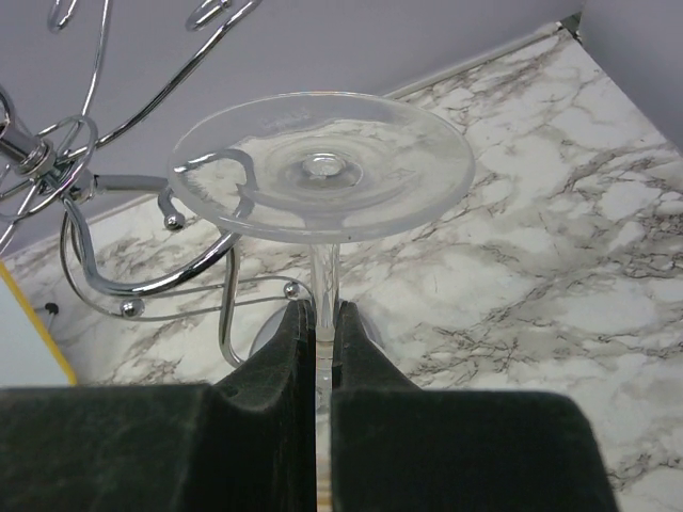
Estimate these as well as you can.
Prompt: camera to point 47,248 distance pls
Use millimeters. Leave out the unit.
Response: 685

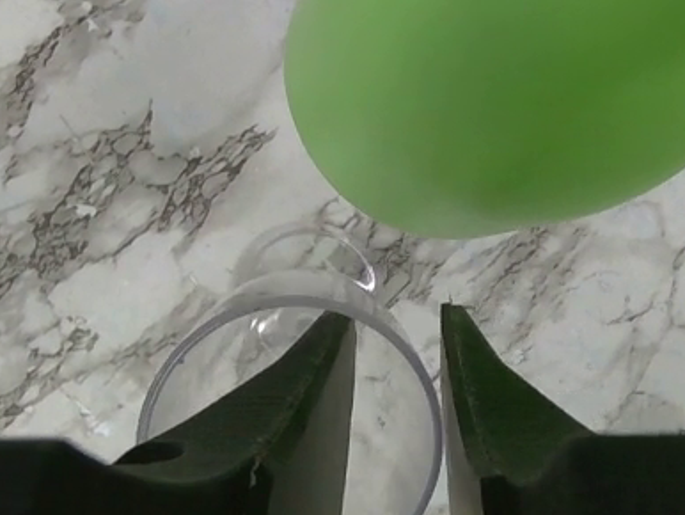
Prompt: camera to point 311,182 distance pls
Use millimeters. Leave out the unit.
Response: 339

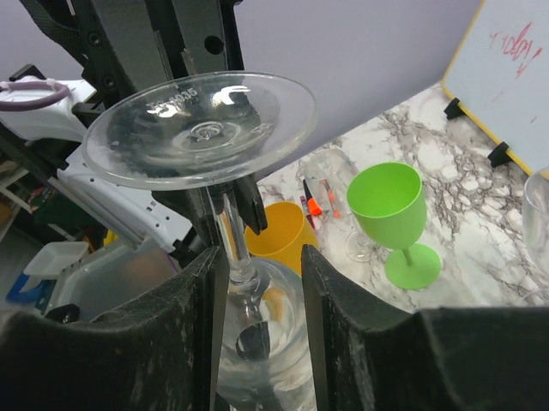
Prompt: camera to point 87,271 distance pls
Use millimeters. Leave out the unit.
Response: 902

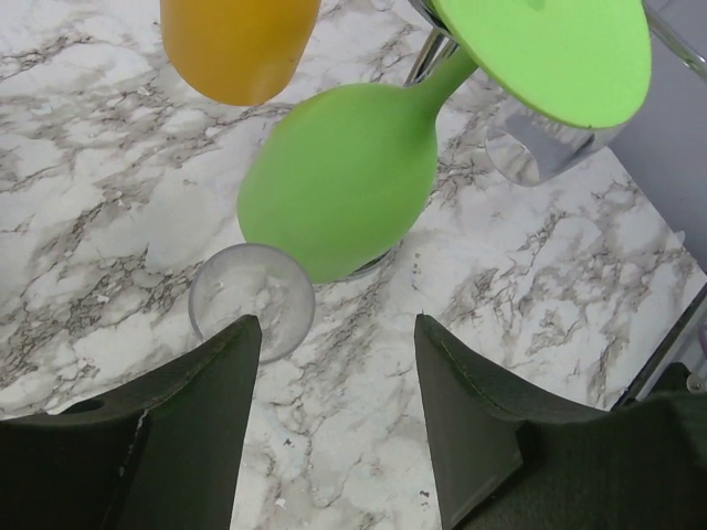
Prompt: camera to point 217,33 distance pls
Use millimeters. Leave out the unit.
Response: 198

